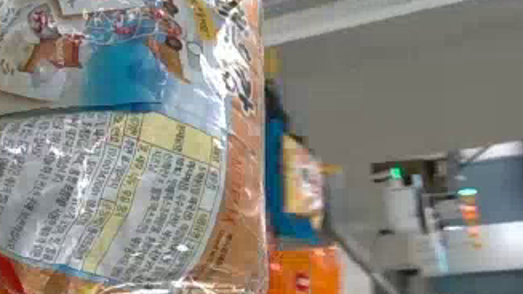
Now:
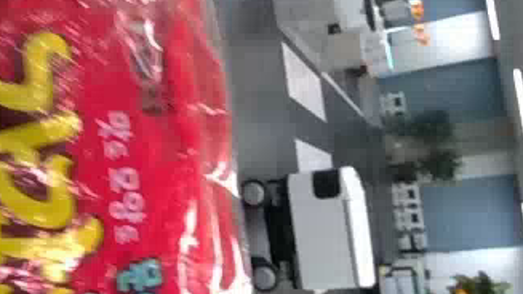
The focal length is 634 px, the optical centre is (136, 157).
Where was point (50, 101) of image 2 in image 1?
out of view
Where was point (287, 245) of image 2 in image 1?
out of view
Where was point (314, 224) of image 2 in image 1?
out of view
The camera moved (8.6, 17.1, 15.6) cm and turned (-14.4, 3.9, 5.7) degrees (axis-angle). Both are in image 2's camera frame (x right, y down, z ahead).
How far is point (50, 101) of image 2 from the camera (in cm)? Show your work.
Match in image 1: out of view, so can't triangulate
Estimated depth ~ 20.9 cm
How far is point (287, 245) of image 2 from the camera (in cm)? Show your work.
Match in image 1: out of view, so can't triangulate
Estimated depth ~ 382.3 cm
